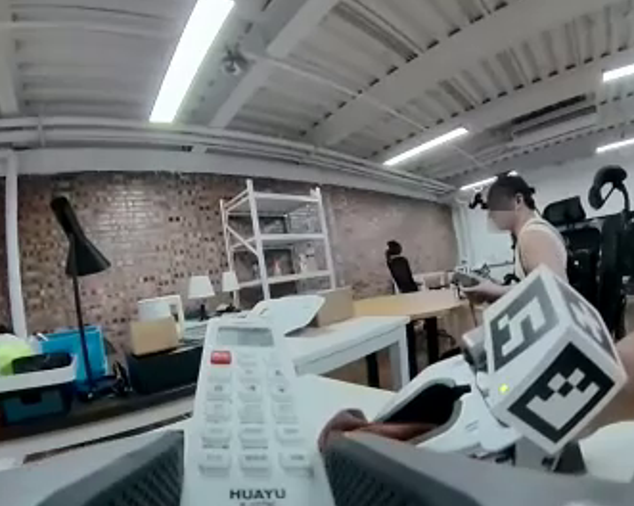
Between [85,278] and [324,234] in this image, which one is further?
[324,234]

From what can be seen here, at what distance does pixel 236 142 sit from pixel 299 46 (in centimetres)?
117.8

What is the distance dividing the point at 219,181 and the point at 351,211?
2226mm

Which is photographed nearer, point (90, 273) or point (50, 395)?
point (50, 395)

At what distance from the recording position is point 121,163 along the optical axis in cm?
247.3

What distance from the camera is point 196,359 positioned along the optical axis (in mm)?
630

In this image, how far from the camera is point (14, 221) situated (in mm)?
1646

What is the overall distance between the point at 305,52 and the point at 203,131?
1223mm

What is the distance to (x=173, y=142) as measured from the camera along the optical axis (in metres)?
2.667

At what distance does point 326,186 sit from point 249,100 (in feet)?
5.970

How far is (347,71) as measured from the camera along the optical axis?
2.905 m

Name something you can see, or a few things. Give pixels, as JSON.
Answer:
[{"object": "remote", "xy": [251, 424]}]

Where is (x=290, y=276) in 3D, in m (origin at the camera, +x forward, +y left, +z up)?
(2.942, 0.266, -0.241)

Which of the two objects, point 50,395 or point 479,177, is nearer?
point 50,395

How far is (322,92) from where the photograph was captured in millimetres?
3181

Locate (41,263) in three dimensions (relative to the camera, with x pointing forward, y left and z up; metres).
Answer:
(1.827, 2.391, -0.015)

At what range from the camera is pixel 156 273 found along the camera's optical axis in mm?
2537

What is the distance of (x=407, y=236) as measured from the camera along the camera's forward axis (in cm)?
561.7
